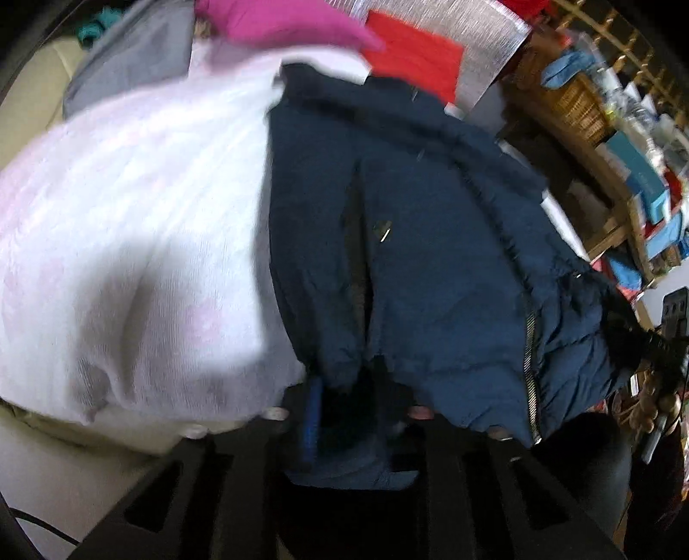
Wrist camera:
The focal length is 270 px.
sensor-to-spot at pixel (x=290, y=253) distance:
6.3 inches
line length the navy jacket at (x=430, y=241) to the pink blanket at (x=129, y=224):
9.2 inches
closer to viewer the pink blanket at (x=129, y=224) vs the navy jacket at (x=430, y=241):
the pink blanket
